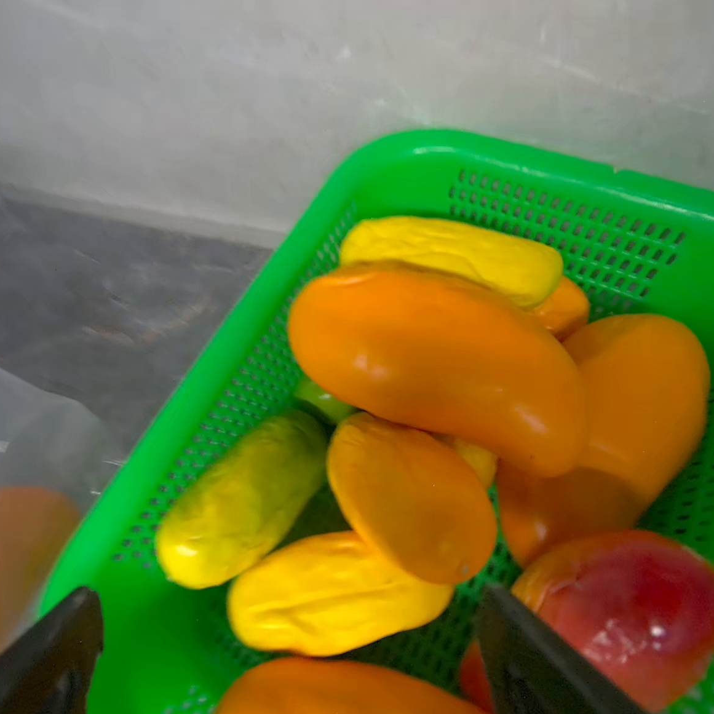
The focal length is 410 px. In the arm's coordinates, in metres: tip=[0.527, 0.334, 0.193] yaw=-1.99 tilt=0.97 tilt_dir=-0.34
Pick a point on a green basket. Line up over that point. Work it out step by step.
Green basket: pixel (558, 160)
Where the gripper would land: (327, 611)
Error right in the picture ≈ 0.138 m
Error up in the picture ≈ 0.204 m
Picture right, in the arm's axes = (cos(yaw), sin(yaw)) = (cos(-1.99), sin(-1.99)) = (-0.407, -0.913)
Picture up, in the arm's axes = (-sin(yaw), cos(yaw)) = (0.913, -0.407)
Move = error right * picture right + error up * picture up = 0.138 * (-0.407, -0.913) + 0.204 * (0.913, -0.407) = (0.130, -0.209) m
Target = tip + move = (0.527, 0.334) + (0.130, -0.209) = (0.657, 0.125) m
Distance to move = sqrt(0.130^2 + (-0.209)^2) = 0.246 m
Lined up before moving (within 0.02 m)? 0.246 >= 0.02, so no
